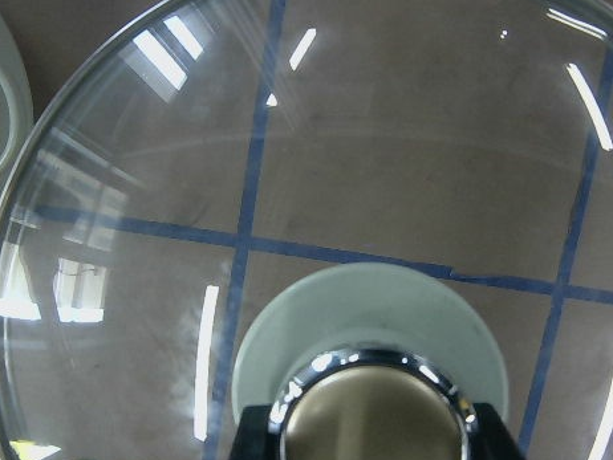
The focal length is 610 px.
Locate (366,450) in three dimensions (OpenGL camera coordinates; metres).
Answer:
(0.013, -0.047, -0.131)

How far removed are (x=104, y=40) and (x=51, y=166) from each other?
238mm

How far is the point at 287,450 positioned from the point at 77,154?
0.416ft

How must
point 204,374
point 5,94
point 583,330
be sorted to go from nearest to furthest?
1. point 204,374
2. point 5,94
3. point 583,330

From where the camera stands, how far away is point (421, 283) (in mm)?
155

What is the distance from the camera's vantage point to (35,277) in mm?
209

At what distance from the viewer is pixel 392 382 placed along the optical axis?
13.1 cm

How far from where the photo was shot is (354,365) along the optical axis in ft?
0.436

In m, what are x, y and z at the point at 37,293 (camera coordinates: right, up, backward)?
(-0.091, -0.021, -0.211)

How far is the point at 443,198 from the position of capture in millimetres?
438

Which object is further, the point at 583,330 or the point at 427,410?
the point at 583,330

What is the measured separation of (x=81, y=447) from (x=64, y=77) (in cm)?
27.9

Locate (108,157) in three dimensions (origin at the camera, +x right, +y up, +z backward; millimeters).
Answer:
(-69, 26, -216)

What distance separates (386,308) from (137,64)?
0.117 m

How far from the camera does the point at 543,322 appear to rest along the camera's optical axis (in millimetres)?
450

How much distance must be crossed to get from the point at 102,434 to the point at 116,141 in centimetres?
10.5

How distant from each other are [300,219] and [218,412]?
15.6 cm

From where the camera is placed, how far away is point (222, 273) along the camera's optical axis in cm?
40.9

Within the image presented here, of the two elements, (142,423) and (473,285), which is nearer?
(142,423)

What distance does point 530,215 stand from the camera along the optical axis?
43.4 centimetres

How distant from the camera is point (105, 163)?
8.52 inches

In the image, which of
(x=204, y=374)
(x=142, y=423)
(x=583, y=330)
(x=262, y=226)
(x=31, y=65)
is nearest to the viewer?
(x=142, y=423)

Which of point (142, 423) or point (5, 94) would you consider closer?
point (142, 423)
